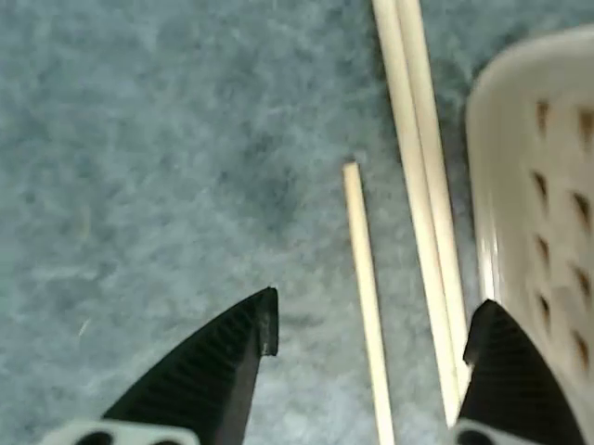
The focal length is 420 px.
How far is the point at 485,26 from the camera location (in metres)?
0.114

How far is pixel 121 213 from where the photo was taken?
0.128 m

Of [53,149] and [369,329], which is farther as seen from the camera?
[369,329]

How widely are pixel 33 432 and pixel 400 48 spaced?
184 millimetres

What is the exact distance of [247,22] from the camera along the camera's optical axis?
11.2 cm

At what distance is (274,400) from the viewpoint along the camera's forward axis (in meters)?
0.154

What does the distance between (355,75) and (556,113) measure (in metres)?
0.052

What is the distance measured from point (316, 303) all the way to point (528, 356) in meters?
0.067

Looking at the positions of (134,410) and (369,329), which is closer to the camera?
(134,410)

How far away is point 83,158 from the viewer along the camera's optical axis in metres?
0.122

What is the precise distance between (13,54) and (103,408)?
12.0 centimetres

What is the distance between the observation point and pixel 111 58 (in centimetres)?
11.4

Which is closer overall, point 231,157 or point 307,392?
point 231,157

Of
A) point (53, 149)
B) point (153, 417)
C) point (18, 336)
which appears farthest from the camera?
point (18, 336)

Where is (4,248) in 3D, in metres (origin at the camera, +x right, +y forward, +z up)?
(-0.094, 0.130, -0.008)

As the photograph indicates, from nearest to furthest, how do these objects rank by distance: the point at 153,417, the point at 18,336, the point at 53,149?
1. the point at 153,417
2. the point at 53,149
3. the point at 18,336

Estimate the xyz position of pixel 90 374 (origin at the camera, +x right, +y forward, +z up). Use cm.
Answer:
(-7.6, 14.7, -5.3)

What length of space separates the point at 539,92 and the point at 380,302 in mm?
78

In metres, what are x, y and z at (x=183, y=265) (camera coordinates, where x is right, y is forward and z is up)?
(-0.040, 0.134, -0.014)

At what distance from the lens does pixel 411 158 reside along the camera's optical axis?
122mm

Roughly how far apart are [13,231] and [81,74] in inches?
2.10

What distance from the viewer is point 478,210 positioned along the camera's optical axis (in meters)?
0.130

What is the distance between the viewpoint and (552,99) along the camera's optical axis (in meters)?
0.088
